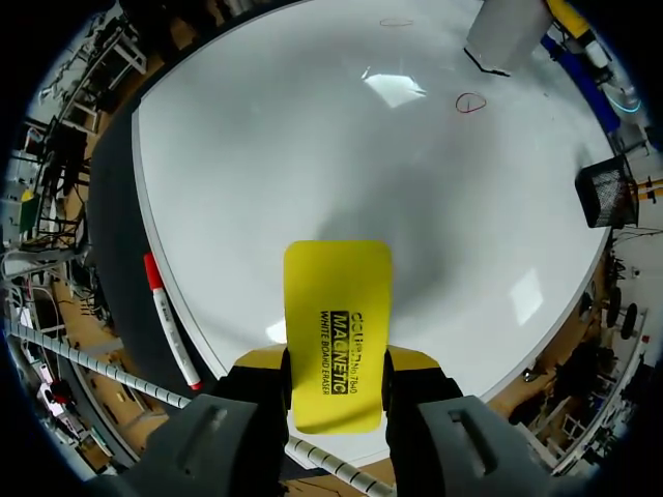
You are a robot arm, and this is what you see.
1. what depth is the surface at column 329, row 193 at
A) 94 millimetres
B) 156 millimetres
B) 156 millimetres
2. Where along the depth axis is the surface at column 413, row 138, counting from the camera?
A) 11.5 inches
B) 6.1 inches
B) 6.1 inches
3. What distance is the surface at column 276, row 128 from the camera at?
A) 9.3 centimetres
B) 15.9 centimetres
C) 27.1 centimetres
B) 15.9 centimetres
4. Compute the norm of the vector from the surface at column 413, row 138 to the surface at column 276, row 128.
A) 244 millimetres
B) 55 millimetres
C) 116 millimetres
C) 116 millimetres
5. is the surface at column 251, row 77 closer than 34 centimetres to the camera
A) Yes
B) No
A) Yes
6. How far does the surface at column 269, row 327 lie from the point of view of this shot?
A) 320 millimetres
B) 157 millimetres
B) 157 millimetres
